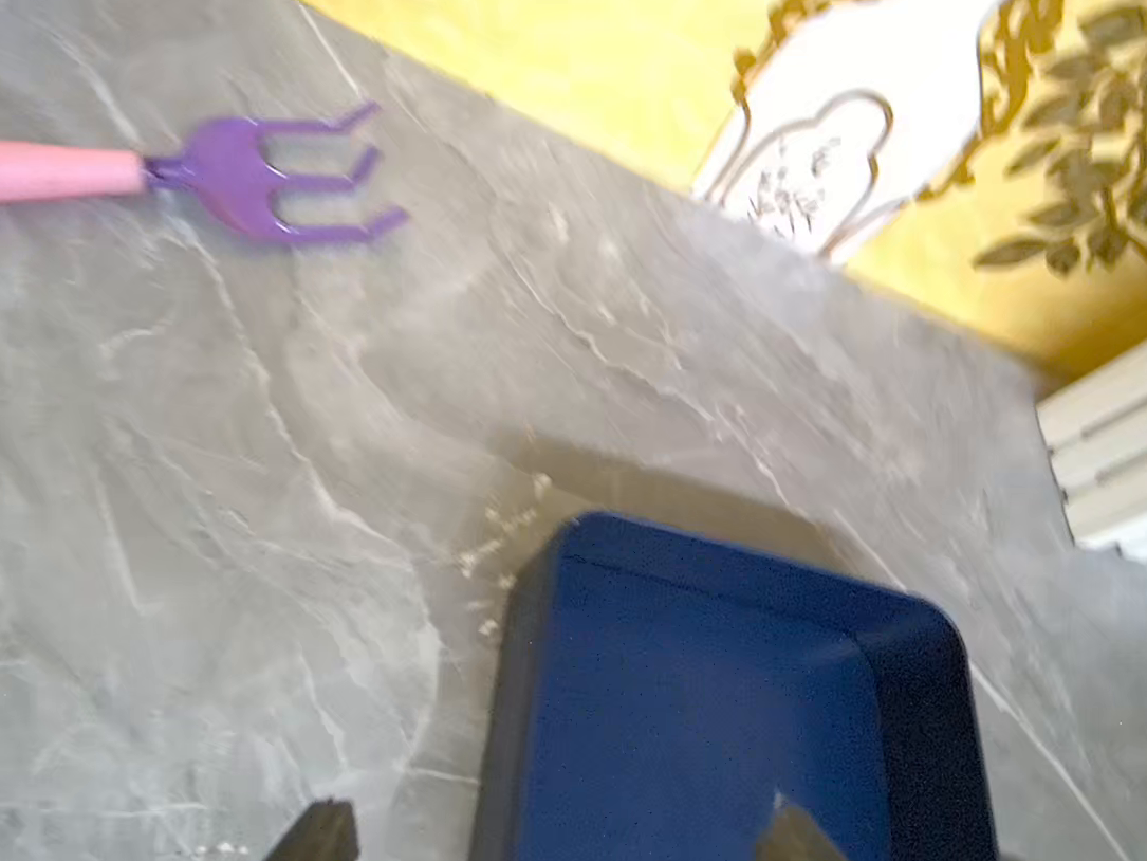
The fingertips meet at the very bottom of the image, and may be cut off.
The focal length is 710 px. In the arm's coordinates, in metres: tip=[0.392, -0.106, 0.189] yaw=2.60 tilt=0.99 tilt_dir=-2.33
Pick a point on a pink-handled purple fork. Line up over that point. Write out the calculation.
Pink-handled purple fork: at (115, 167)
Spot straight below the gripper: (381, 845)
Offset right in the picture ≈ -0.144 m
Offset up in the picture ≈ 0.252 m
Picture right, in the arm's axes = (cos(yaw), sin(yaw)) = (cos(2.60), sin(2.60)) = (-0.857, 0.516)
Picture up, in the arm's axes = (-sin(yaw), cos(yaw)) = (-0.516, -0.857)
Move = offset right * picture right + offset up * picture up = -0.144 * (-0.857, 0.516) + 0.252 * (-0.516, -0.857) = (-0.007, -0.290) m
New position = tip + move = (0.392, -0.106) + (-0.007, -0.290) = (0.385, -0.396) m
Distance to move = sqrt((-0.007)^2 + (-0.290)^2) = 0.290 m
Lined up before the move (within 0.02 m)? 0.290 >= 0.02, so no
